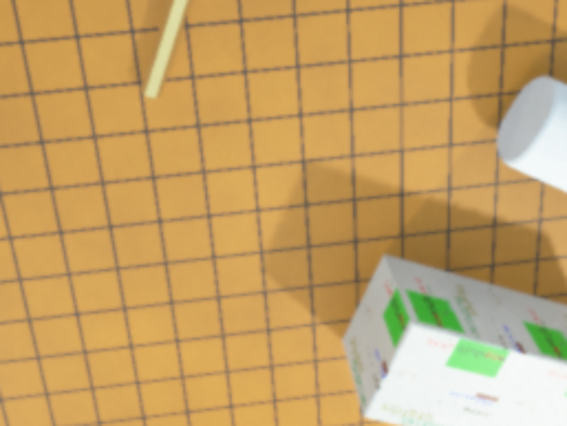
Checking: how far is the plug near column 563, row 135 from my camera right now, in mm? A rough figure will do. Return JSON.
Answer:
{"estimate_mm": 366}
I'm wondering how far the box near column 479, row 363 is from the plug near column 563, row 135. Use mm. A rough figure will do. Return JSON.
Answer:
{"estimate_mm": 100}
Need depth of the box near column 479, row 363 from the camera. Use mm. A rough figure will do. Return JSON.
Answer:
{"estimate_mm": 388}
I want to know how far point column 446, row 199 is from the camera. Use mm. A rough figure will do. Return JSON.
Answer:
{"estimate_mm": 413}
